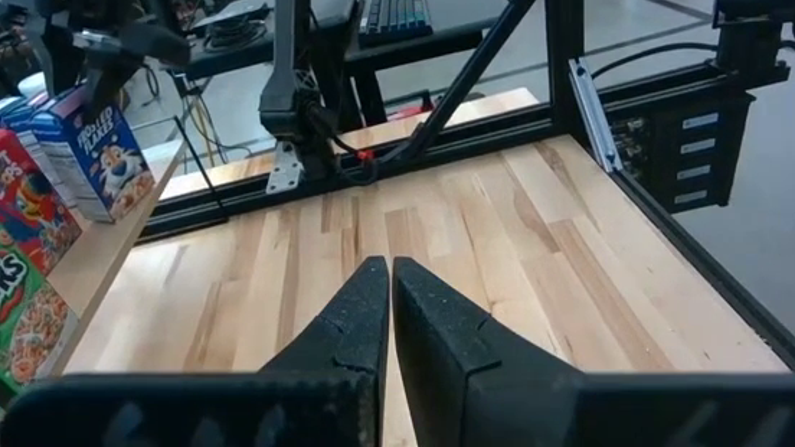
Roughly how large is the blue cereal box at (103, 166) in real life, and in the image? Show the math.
Real span ≈ 13.0 cm
Opposite edges: (61, 97), (129, 209)
Apparent span = sqrt((129 - 61)^2 + (209 - 97)^2) = 131 px
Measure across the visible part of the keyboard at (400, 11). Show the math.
Real span ≈ 15.2 cm
Opposite edges: (362, 19), (427, 6)
Apparent span = sqrt((427 - 362)^2 + (19 - 6)^2) = 66 px
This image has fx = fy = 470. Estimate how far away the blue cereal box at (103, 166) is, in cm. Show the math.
Depth = focal length * real span / apparent span = 470 * 13.0 / 131 = 46.6 cm
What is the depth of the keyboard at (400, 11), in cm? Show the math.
Depth = focal length * real span / apparent span = 470 * 15.2 / 66 = 108.2 cm
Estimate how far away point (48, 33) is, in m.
0.407
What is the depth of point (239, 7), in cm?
117.6
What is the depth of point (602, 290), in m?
0.430
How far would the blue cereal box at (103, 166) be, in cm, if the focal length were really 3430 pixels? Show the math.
Depth = focal length * real span / apparent span = 3430 * 13.0 / 131 = 340.4 cm
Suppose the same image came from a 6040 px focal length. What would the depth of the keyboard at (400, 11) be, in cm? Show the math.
Depth = focal length * real span / apparent span = 6040 * 15.2 / 66 = 1391.0 cm
